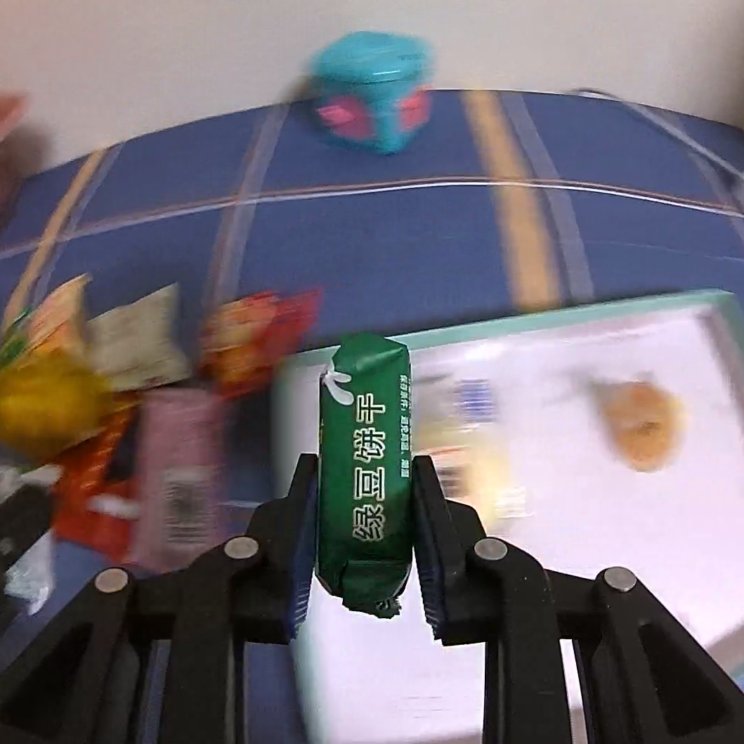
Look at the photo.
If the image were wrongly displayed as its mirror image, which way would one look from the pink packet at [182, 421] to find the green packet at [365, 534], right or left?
left
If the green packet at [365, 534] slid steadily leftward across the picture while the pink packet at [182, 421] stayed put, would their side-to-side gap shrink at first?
yes
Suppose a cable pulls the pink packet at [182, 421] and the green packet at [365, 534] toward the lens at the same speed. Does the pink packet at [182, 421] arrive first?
no
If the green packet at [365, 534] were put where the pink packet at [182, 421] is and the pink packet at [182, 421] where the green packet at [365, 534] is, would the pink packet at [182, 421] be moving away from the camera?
no
